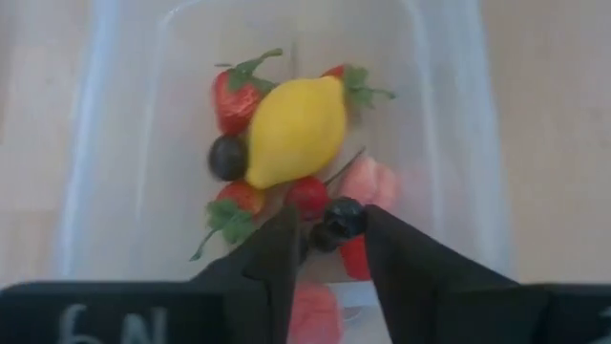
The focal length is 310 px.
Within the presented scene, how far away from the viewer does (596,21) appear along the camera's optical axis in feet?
0.515

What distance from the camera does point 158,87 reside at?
0.171 m

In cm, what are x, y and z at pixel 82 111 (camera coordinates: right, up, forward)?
(-12.6, 3.4, 17.3)

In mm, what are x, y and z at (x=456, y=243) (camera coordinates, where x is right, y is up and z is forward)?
(70, -33, 143)

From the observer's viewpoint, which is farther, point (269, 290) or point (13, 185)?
point (13, 185)

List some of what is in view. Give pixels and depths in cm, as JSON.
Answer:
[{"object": "dark berry", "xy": [341, 219], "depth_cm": 11.2}]

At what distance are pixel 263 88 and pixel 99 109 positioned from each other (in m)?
0.099

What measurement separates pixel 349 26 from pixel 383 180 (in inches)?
3.46

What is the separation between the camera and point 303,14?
172mm

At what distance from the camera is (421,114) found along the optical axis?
156 mm

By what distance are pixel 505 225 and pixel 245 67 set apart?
0.145 metres

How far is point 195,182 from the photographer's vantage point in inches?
6.23

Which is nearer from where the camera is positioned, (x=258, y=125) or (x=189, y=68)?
(x=258, y=125)

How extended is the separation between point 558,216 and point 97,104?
9.56 inches

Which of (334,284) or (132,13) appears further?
(132,13)

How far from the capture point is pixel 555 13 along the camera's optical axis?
159 mm

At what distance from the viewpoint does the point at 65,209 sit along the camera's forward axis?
6.38 inches

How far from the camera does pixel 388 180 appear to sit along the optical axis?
14.2 cm
